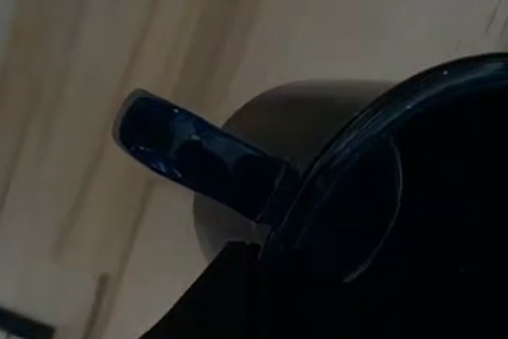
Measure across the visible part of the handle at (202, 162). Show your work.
Physical span ≈ 1.4 cm
Opposite edges: (190, 188), (219, 128)
Apparent span = √((219 − 190)² + (188 − 128)²) = 67 px
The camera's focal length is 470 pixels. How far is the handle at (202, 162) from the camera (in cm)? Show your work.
Depth = focal length × physical span / apparent span = 470 × 1.4 / 67 = 9.8 cm
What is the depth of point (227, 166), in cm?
9.9
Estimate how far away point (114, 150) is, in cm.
22.9
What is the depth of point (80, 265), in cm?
23.2
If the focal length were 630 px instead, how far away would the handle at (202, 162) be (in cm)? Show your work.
Depth = focal length × physical span / apparent span = 630 × 1.4 / 67 = 13.2 cm
